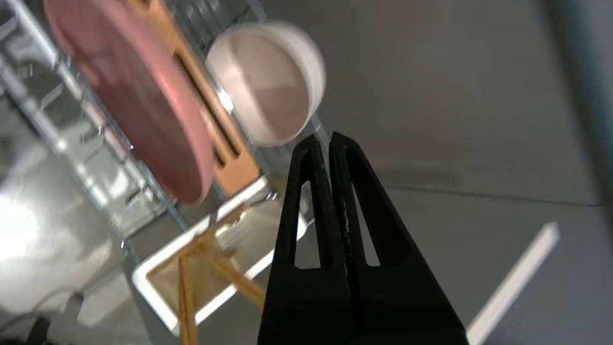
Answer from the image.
From the camera, how far is pixel column 241, row 213 (cm)? Format: JSON

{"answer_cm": 40}

I need to know which of pixel column 207, row 242 and pixel column 11, row 261 is farther from the camera. Format: JSON

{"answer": "pixel column 11, row 261"}

what's the real distance pixel column 209, row 294 to pixel column 207, row 242
Report lengths in cm. Format: JSON

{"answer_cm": 5}

does pixel column 209, row 294 exceed 26 centimeters in distance from the camera
Format: JSON

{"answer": true}

Distance of pixel column 310, row 35 from the lens (cm)? Format: JSON

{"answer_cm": 50}

What's the distance from my viewpoint to pixel column 21, row 314 (cm)? Format: JSON

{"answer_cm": 77}

How far is pixel column 74, row 320 from me, looking through this camera (cm)? Format: JSON

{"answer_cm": 80}

